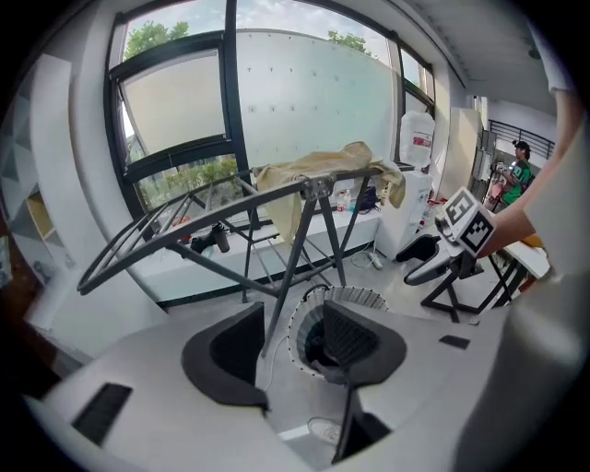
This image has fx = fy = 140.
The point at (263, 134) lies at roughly 86.4 cm from the camera.
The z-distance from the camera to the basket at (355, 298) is 63.4 cm.
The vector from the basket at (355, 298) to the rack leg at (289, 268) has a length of 46.2 cm.
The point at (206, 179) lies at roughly 90.5 cm from the camera.
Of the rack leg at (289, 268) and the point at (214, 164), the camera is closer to the rack leg at (289, 268).
